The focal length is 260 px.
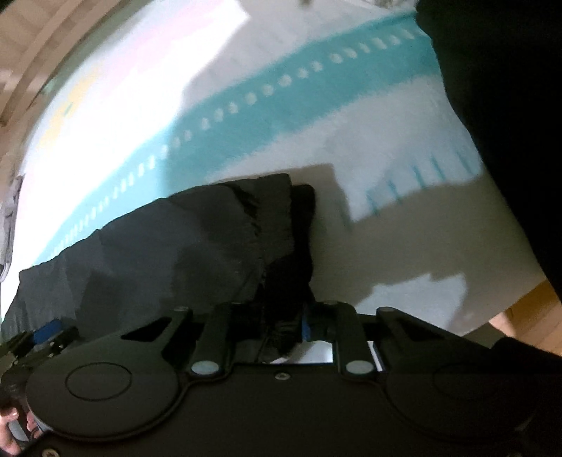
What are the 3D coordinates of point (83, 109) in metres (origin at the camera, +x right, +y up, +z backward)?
(-0.427, 0.268, -0.383)

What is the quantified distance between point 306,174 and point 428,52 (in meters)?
0.175

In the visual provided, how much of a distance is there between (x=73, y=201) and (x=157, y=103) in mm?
200

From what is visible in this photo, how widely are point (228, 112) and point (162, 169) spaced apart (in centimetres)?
8.6

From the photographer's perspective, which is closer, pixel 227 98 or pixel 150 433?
pixel 150 433

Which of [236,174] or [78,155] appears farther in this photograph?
[78,155]

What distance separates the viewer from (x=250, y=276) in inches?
6.12

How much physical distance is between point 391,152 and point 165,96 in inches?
10.65

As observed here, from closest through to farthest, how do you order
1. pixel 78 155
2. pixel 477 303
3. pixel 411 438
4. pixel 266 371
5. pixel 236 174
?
pixel 411 438, pixel 266 371, pixel 477 303, pixel 236 174, pixel 78 155

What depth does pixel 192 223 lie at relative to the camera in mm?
177

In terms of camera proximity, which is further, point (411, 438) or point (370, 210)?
point (370, 210)

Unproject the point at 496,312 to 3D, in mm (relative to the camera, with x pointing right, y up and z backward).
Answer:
(145, -52, -130)

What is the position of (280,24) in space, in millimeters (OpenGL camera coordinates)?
(-5, 232, -217)

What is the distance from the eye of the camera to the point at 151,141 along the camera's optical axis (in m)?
0.252

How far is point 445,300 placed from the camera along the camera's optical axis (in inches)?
5.63

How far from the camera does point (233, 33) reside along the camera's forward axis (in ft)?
0.793

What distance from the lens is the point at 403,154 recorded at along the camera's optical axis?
16.6 centimetres

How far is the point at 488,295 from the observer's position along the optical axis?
133mm

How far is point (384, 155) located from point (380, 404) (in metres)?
0.163

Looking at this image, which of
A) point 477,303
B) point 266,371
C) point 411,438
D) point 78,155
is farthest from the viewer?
point 78,155

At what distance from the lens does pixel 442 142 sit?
0.523ft

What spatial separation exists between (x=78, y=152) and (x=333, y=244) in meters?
0.455

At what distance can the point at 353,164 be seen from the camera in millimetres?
174
